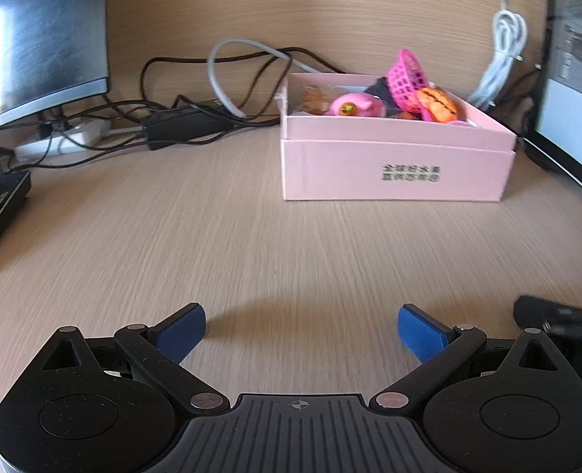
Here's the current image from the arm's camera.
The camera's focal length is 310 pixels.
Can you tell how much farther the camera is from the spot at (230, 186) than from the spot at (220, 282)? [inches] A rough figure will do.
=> ~3 inches
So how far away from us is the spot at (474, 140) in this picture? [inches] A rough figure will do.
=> ~8 inches
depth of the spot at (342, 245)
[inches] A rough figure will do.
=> ~8 inches
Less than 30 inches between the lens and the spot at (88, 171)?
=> yes
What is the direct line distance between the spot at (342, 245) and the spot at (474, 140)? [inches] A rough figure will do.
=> ~5 inches
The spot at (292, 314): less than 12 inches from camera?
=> yes
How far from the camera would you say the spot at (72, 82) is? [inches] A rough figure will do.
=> ~10 inches
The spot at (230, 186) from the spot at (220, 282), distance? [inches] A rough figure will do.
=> ~4 inches
